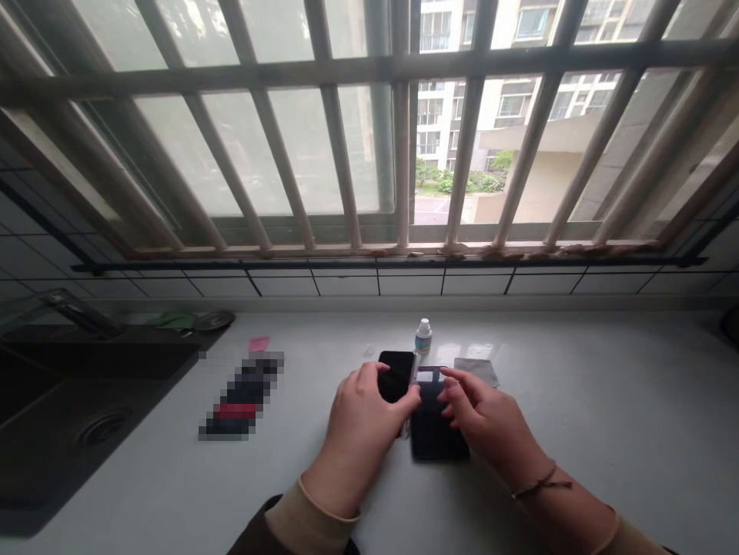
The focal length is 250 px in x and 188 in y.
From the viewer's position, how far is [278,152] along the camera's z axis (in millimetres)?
419

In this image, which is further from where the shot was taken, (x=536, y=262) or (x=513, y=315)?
(x=513, y=315)

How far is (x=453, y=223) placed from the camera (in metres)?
0.477

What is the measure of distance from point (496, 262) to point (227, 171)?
1.839 feet

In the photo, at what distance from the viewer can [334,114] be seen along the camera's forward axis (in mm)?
374

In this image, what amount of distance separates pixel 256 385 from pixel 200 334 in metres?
0.265

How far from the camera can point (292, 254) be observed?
0.562 metres

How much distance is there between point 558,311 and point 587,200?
42.2 cm

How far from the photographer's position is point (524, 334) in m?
0.510

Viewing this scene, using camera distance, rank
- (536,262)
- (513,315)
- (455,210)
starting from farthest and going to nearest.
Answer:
(513,315) > (536,262) > (455,210)

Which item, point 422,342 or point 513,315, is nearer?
point 422,342

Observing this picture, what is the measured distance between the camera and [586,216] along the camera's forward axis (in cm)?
63.5

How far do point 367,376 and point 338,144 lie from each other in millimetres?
467

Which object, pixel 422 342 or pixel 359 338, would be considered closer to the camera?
pixel 422 342

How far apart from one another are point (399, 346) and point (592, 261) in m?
0.472

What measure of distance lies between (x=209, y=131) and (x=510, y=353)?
2.403 feet

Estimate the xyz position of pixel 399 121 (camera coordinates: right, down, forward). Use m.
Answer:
(0.047, -0.311, 0.369)

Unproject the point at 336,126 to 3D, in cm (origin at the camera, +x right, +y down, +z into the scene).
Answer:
(-4.8, -30.5, 38.2)

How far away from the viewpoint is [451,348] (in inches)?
19.75

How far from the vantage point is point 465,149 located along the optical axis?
380mm

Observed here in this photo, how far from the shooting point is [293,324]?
606mm

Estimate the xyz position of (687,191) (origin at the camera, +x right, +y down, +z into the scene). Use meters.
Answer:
(0.574, -0.207, 0.402)

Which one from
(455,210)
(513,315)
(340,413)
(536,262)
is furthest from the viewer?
(513,315)
